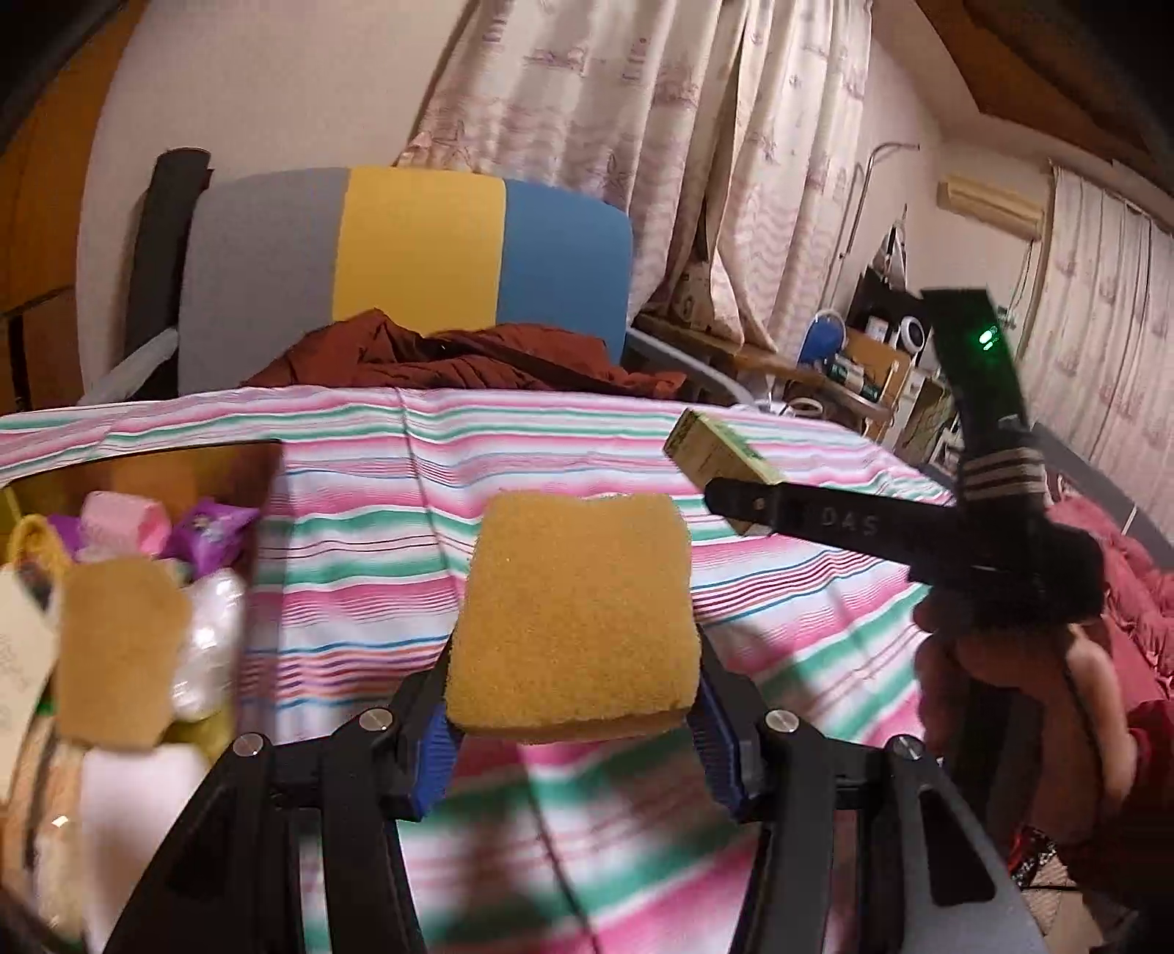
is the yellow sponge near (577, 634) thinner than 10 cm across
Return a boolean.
true
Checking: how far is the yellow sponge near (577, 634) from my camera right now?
3.6 in
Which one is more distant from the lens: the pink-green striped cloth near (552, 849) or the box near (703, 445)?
the box
